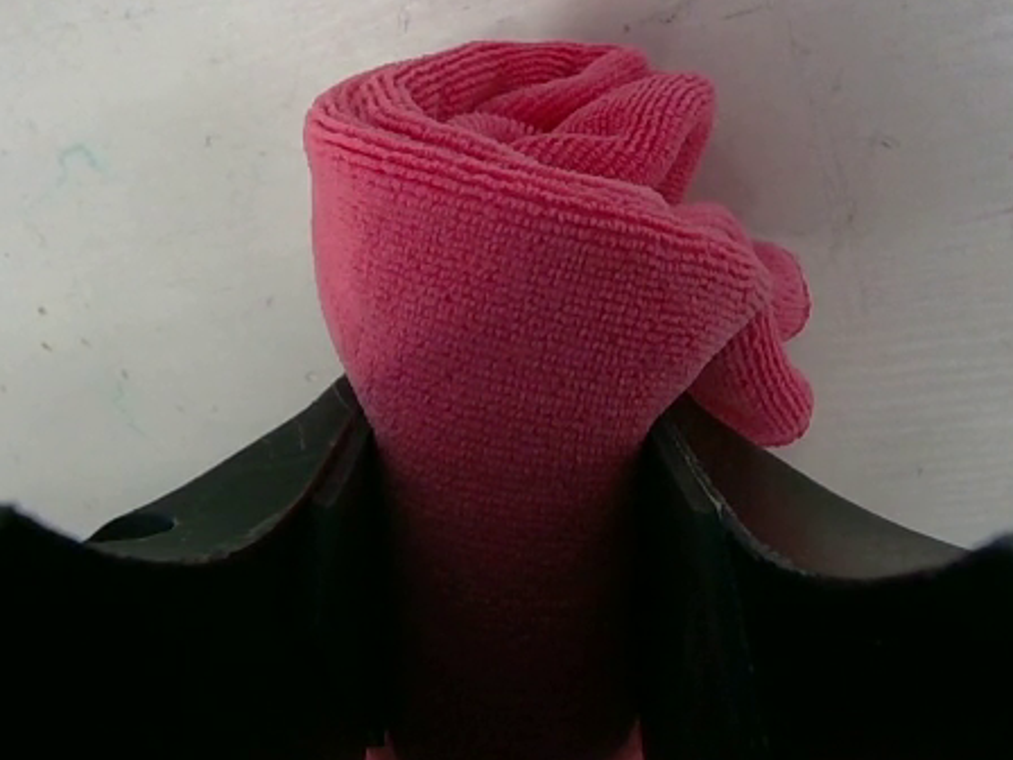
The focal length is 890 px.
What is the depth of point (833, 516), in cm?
7.7
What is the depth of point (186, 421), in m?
0.28
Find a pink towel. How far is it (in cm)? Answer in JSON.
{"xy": [525, 286], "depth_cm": 9.7}
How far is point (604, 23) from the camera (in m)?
0.17
